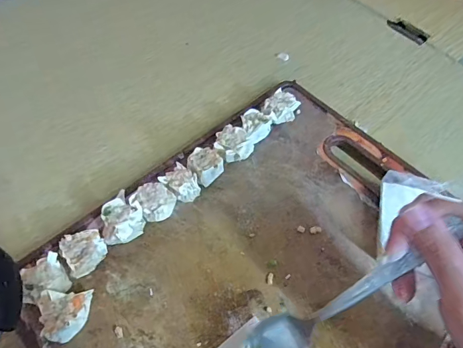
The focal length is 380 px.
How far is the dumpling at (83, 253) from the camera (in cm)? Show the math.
Endpoints: (66, 234), (86, 275)
Real span ≈ 3.8 cm
Span in the image = √((86 - 66)² + (275 - 234)²) = 46 px
Depth = focal length × real span / span in the image = 380 × 3.8 / 46 = 31.4 cm
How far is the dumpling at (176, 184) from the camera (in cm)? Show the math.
Endpoints: (166, 172), (194, 200)
Real span ≈ 3.8 cm
Span in the image = √((194 - 166)² + (200 - 172)²) = 40 px
Depth = focal length × real span / span in the image = 380 × 3.8 / 40 = 36.1 cm
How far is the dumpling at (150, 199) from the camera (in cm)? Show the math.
Endpoints: (139, 186), (169, 217)
Real span ≈ 3.9 cm
Span in the image = √((169 - 139)² + (217 - 186)²) = 43 px
Depth = focal length × real span / span in the image = 380 × 3.9 / 43 = 34.5 cm
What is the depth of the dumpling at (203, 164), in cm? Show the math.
Endpoints: (193, 151), (217, 177)
Real span ≈ 3.6 cm
Span in the image = √((217 - 193)² + (177 - 151)²) = 35 px
Depth = focal length × real span / span in the image = 380 × 3.6 / 35 = 39.1 cm
